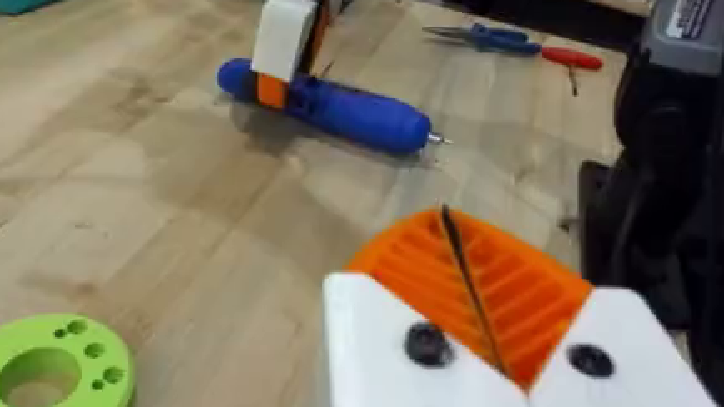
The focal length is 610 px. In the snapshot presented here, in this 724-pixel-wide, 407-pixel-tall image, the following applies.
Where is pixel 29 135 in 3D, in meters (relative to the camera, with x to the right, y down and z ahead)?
(-0.274, -0.056, 0.475)

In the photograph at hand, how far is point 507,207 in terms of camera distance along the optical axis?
1.739ft

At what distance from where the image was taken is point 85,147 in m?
0.478

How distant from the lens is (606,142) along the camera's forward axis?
67.1 centimetres

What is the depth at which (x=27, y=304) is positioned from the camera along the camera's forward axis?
340 millimetres

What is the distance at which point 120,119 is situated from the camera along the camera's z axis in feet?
1.709

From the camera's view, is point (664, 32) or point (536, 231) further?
point (536, 231)

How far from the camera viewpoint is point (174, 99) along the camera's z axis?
0.570 m

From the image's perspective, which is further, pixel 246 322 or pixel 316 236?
pixel 316 236

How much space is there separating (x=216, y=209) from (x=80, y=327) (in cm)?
15.3

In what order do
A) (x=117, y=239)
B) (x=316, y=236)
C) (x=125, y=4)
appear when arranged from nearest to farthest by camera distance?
1. (x=117, y=239)
2. (x=316, y=236)
3. (x=125, y=4)

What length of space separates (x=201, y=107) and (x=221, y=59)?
4.63 inches

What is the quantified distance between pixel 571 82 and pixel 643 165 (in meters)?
0.377

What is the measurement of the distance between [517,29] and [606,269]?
583 mm

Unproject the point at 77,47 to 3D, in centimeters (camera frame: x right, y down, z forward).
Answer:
(-30.3, -16.7, 61.9)

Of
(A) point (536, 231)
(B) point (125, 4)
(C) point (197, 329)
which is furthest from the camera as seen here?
(B) point (125, 4)

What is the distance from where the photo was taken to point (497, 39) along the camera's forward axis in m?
0.842

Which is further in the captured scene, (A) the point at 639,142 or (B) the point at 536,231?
(B) the point at 536,231

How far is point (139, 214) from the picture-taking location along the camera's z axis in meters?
0.425

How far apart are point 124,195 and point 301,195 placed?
13.7 centimetres

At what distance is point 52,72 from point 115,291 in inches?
12.26

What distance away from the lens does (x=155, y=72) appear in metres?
0.607

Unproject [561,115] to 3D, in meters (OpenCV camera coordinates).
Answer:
(0.221, -0.098, 0.706)
